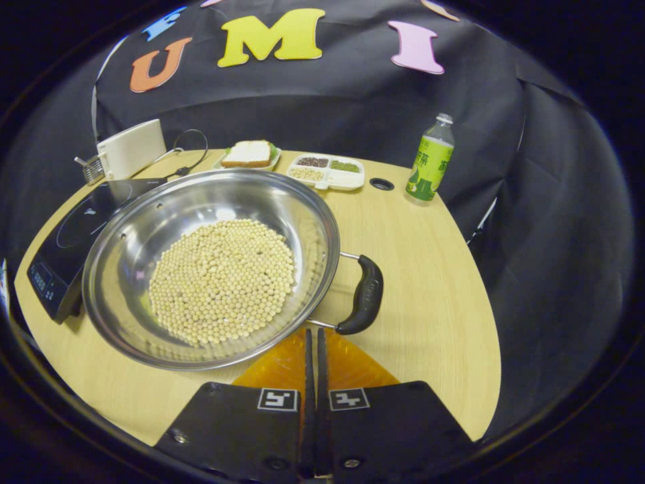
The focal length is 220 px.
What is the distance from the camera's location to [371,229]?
0.315 m

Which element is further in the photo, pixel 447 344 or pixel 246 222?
pixel 246 222

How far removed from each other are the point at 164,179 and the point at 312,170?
30.1 cm

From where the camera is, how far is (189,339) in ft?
0.492

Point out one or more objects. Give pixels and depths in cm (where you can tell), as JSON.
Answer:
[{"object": "cooktop", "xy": [74, 252]}, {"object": "pot", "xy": [212, 265], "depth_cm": 21.7}]

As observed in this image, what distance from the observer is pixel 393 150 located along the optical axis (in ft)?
2.047

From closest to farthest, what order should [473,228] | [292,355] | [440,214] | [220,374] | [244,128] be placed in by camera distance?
[292,355] < [220,374] < [440,214] < [244,128] < [473,228]

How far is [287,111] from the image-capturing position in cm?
56.2

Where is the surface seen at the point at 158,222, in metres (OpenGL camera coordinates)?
(-0.221, 0.032, -0.231)

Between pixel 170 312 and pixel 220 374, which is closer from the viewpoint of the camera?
pixel 220 374

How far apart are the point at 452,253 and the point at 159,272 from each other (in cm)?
40.2

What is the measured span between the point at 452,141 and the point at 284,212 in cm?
31.8

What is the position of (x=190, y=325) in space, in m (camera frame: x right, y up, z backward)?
(-0.123, -0.089, -0.161)

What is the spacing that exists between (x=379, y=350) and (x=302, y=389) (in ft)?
0.427

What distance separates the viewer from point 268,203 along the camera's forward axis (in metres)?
0.266

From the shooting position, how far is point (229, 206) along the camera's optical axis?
27.5cm

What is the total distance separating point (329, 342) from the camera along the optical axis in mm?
118

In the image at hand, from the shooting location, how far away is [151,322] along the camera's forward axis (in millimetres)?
151
